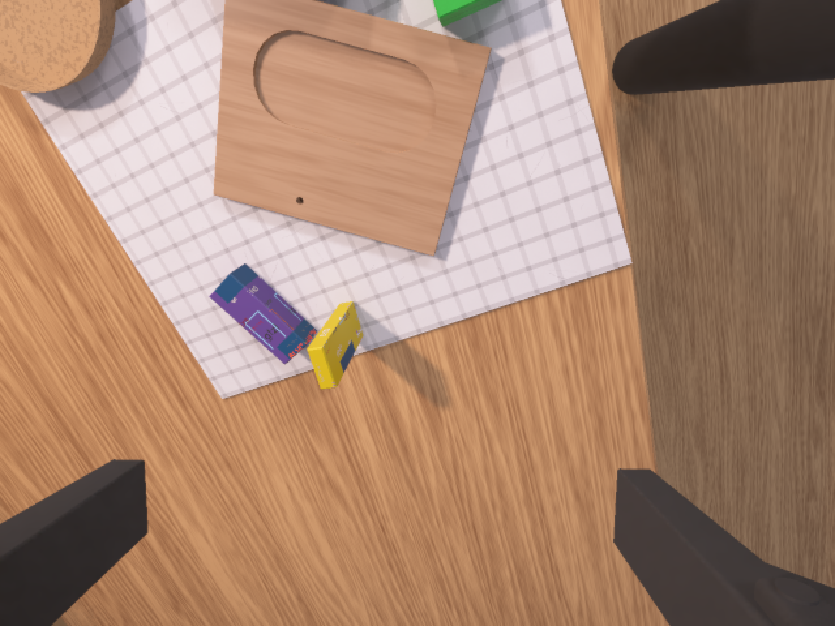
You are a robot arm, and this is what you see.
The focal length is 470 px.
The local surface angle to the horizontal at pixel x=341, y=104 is 0 deg.
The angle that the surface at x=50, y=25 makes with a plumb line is 90 deg.
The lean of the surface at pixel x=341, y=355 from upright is 0 deg.
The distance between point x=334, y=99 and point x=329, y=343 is 141 millimetres.
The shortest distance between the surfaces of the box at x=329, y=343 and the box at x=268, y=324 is 23 millimetres.
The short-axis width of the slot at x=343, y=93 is 49 millimetres.
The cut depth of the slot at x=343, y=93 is 3 millimetres.
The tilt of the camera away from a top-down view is 25 deg.
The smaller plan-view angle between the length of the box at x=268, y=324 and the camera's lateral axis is 46 deg.
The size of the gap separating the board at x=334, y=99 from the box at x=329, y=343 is 49 millimetres.
